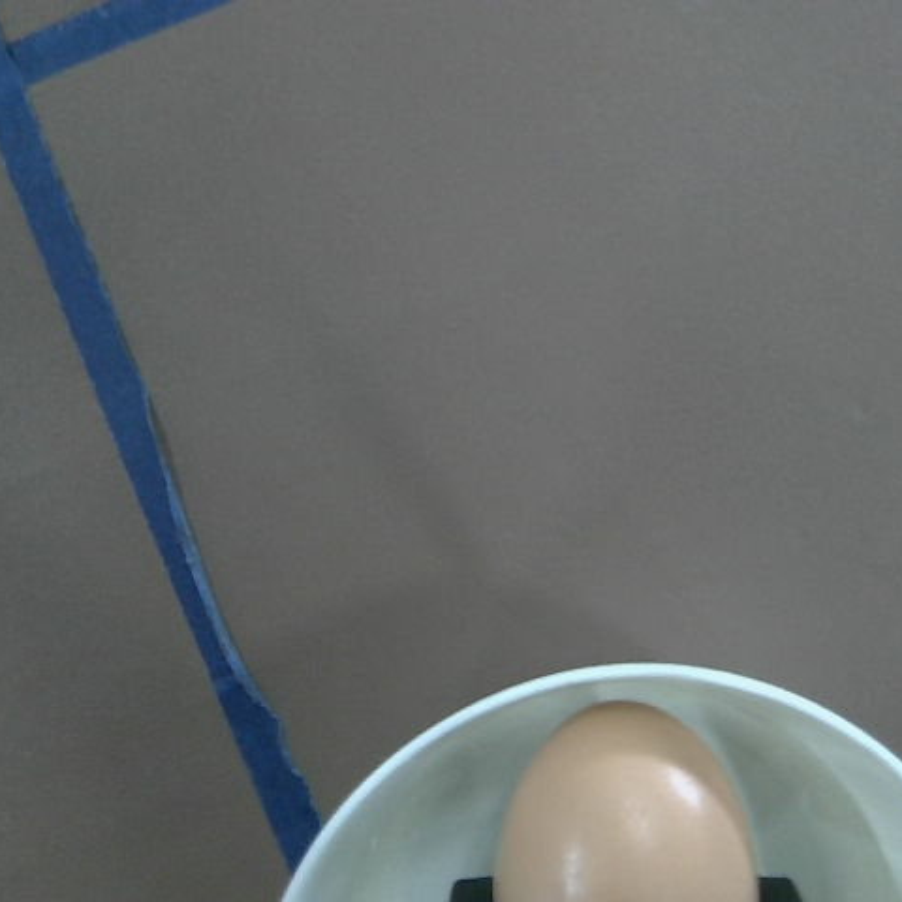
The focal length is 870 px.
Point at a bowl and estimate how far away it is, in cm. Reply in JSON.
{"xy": [848, 822], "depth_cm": 16.4}
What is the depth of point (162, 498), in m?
0.18
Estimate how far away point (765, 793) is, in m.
0.18
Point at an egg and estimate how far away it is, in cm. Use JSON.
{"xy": [626, 812], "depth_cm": 14.6}
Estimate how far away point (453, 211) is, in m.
0.19
